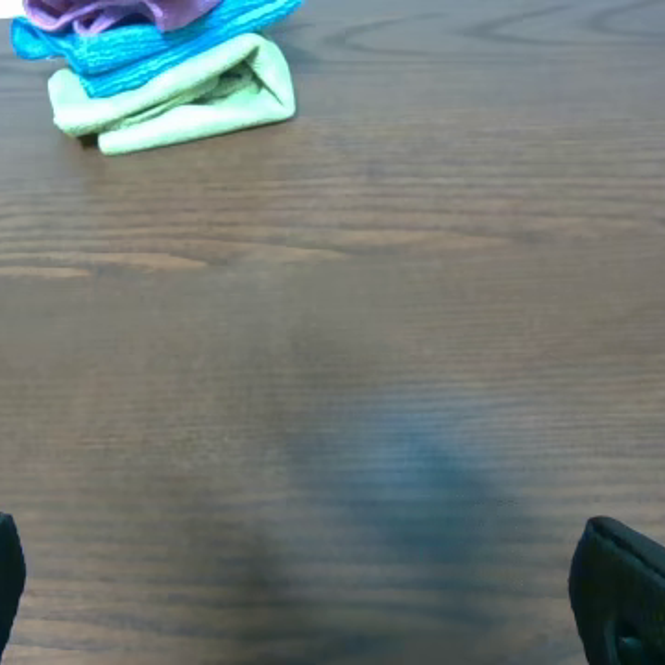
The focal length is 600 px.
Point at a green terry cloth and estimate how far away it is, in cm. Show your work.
Location: (222, 93)
Edges: (54, 119), (289, 73)
Apparent span = sqrt((289 - 54)^2 + (119 - 73)^2) = 239 px
True span ≈ 15.1 cm
Distance from the camera = focal length * true span / apparent span = 600 * 15.1 / 239 = 37.9 cm
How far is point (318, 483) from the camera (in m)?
0.233
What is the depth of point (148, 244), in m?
0.330
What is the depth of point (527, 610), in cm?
19.8
